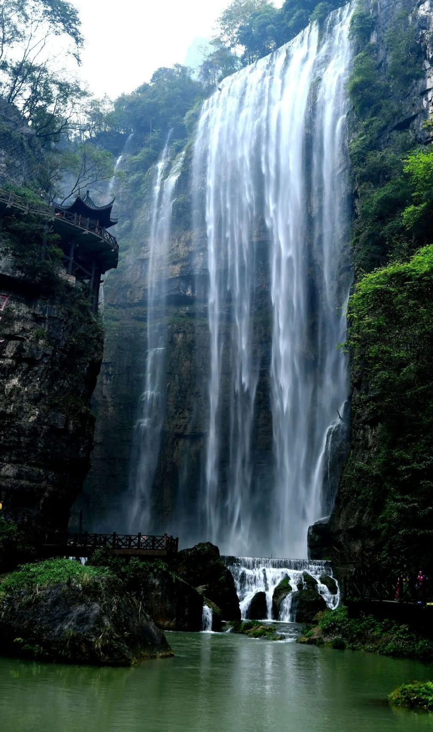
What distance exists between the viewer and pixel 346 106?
129ft

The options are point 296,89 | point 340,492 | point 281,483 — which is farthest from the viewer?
point 296,89

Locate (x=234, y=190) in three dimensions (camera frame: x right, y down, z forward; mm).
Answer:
(1354, -12900, 45438)

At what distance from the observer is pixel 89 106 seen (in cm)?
3881

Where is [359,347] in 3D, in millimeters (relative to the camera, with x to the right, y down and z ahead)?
(5228, -687, 22547)

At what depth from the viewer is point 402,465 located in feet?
57.5

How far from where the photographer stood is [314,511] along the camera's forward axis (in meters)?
33.7

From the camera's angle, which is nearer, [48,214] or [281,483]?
[48,214]

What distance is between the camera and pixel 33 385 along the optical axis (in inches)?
1075

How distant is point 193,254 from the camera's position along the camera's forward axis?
151 ft

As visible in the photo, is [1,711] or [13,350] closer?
[1,711]

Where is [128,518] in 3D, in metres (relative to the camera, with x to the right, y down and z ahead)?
(-5.78, 10.02, 40.47)

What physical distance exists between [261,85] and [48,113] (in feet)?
58.3

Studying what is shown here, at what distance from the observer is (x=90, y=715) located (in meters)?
6.59

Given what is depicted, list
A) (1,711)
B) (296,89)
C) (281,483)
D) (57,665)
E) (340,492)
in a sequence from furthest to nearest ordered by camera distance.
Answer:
(296,89), (281,483), (340,492), (57,665), (1,711)

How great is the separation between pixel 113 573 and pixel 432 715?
22.4 ft

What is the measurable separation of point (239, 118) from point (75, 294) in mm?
23899

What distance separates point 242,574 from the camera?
78.9ft

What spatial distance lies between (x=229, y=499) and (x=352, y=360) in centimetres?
1348

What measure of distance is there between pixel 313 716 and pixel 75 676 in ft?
11.8

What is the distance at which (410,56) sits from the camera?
33719mm

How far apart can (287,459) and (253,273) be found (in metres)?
13.7

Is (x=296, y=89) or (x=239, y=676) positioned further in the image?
(x=296, y=89)
